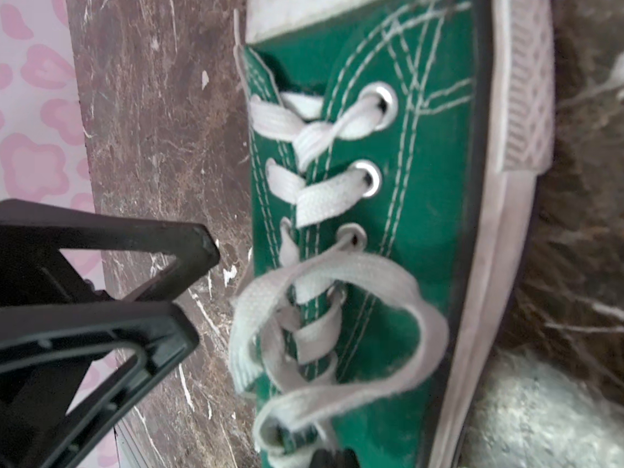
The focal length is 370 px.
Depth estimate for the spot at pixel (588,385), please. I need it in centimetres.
8.9 cm
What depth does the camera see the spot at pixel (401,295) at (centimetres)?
9.1 cm
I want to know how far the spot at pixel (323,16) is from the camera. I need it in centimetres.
9.3 cm
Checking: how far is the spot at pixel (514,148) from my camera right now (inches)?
3.1 in
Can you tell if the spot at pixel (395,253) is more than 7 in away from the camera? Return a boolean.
false
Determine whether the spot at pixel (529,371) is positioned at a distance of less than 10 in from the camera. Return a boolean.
true
